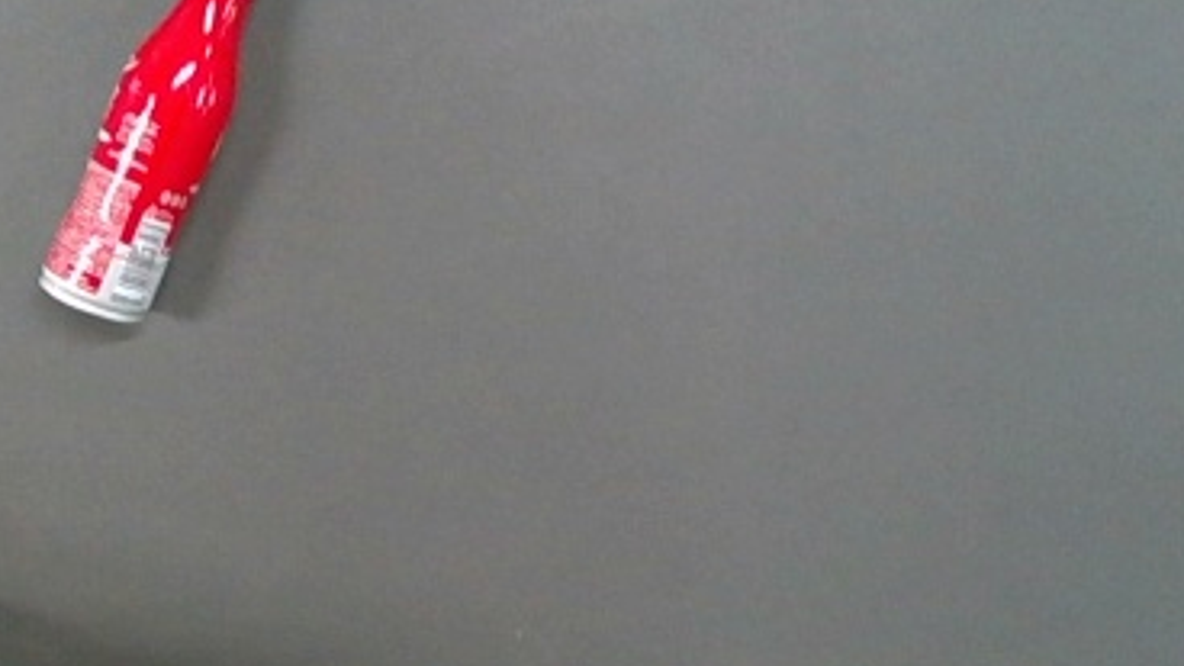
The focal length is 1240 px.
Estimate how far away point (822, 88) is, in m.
0.592
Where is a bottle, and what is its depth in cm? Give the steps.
Location: (175, 91)
Opposite edges: (114, 100), (218, 143)
Size in the image = √((218 − 114)² + (143 − 100)²) = 113 px
Physical size ≈ 4.9 cm
Depth = focal length × physical size ÷ size in the image = 1240 × 4.9 ÷ 113 = 53.8 cm
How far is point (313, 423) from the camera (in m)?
0.611
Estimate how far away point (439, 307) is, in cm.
60.4
